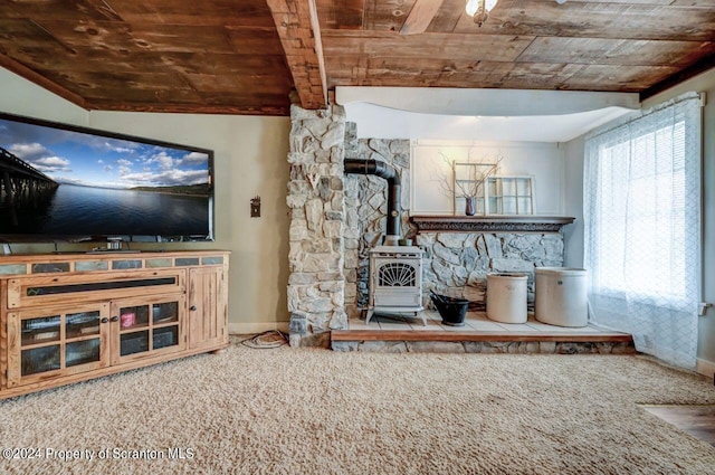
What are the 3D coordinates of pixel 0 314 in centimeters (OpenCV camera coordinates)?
(-201, 43, 173)

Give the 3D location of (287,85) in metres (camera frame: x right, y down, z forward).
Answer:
(-0.60, -1.30, 2.62)

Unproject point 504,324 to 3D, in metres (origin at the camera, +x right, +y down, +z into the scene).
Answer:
(1.38, 0.82, 2.88)

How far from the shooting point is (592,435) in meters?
1.49

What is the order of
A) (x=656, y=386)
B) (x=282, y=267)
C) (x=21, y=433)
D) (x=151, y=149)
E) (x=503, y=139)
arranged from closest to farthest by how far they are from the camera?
(x=21, y=433) → (x=656, y=386) → (x=151, y=149) → (x=282, y=267) → (x=503, y=139)

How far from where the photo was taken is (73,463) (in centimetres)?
130

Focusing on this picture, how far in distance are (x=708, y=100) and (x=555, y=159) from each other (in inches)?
56.7

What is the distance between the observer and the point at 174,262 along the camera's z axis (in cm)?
230

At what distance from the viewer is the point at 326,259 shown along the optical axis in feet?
8.80

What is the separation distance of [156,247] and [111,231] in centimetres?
63

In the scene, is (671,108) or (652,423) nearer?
(652,423)

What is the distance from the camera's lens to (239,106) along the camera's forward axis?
9.77 ft

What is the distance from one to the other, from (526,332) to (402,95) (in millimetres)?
2304

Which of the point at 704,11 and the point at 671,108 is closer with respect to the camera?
the point at 704,11

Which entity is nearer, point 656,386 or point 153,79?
point 656,386

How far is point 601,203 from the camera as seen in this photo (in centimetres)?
290

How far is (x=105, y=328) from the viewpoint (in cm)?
201

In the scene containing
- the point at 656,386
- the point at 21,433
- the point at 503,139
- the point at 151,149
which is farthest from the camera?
the point at 503,139

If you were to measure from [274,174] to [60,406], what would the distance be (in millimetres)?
2200

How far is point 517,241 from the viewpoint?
3.56 meters

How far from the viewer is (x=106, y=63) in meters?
2.27

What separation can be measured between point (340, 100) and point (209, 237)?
164 cm

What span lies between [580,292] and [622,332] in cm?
43
